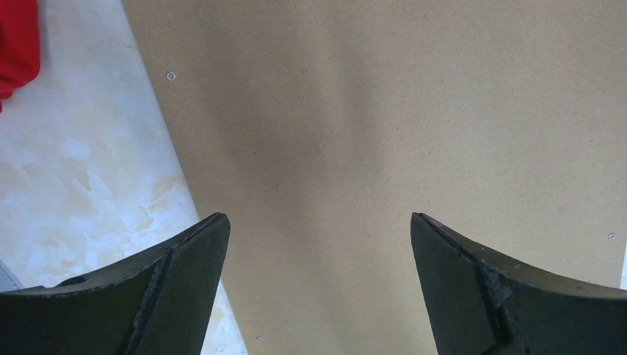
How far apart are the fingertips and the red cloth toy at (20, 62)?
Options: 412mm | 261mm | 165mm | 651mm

165mm

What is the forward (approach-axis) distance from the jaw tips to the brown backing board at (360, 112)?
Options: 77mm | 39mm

77mm

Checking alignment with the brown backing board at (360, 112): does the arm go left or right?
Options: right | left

right

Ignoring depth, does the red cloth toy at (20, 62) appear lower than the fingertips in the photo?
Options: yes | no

no

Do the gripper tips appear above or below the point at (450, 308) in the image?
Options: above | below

above

